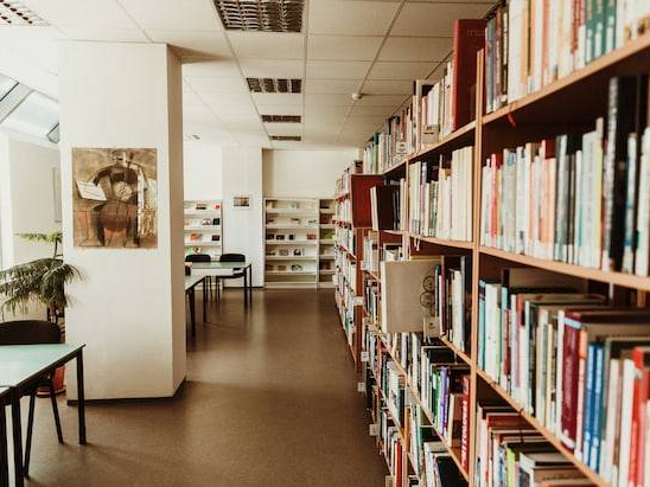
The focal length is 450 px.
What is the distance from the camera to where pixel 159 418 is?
3.35 meters

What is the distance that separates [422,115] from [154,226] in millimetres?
2313

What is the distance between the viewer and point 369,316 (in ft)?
11.7

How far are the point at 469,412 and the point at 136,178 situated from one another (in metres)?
2.95

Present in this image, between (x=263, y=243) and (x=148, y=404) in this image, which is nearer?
(x=148, y=404)

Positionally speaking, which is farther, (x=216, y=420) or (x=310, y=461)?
(x=216, y=420)

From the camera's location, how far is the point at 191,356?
15.8ft

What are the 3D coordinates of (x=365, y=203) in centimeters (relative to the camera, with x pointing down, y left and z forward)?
(-30, -30, 333)

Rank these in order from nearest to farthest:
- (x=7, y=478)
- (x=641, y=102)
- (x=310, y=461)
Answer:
(x=641, y=102)
(x=7, y=478)
(x=310, y=461)

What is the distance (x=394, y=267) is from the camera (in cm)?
188

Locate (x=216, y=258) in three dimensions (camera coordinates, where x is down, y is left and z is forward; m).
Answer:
(0.30, 2.13, 8.87)

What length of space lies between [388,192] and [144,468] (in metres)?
2.21

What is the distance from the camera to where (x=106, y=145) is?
3451 mm

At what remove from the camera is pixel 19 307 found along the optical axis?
4437 mm

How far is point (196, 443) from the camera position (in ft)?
9.88

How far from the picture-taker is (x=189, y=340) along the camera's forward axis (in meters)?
5.41

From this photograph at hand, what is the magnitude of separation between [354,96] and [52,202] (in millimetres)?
4095

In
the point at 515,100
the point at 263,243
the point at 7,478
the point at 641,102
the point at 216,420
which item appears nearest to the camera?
the point at 641,102

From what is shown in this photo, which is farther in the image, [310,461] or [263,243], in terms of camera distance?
[263,243]

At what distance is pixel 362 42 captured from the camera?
3.38 m

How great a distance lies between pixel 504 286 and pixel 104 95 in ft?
10.9

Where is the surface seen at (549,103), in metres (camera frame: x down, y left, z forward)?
(-0.34, -0.54, 1.09)

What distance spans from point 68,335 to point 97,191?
3.79ft
